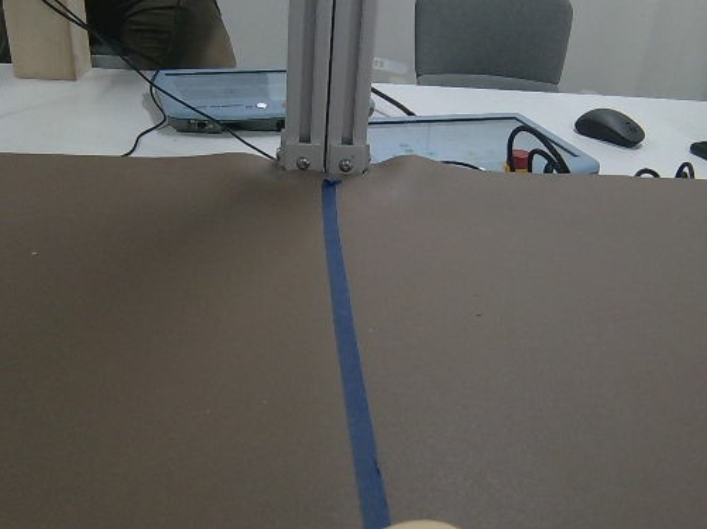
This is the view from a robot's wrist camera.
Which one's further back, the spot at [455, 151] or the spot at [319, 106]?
The spot at [455, 151].
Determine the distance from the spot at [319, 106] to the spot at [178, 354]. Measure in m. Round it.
Around 0.25m.
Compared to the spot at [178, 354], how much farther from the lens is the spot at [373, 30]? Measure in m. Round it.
About 0.16m further away.
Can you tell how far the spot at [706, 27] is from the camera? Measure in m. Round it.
1.98m.
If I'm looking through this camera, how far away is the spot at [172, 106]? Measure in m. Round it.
Around 0.88m.
